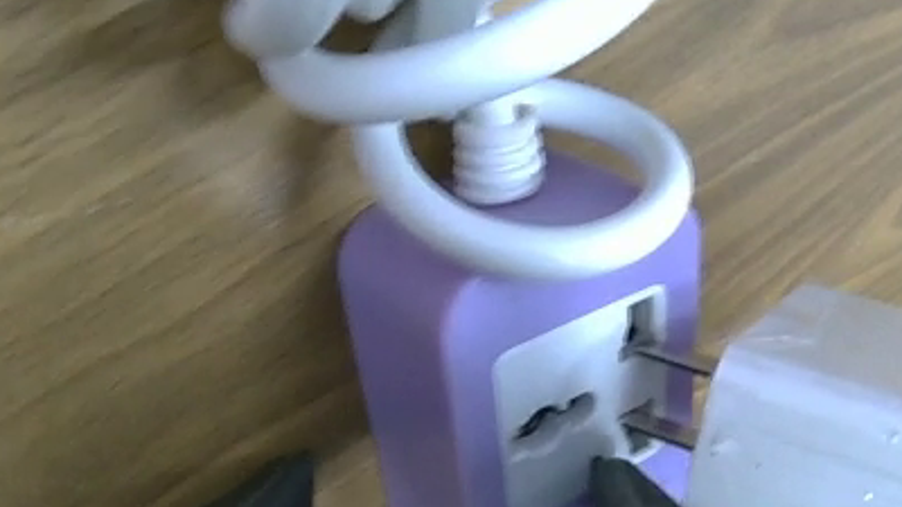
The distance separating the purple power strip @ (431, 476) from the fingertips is 8 millimetres.
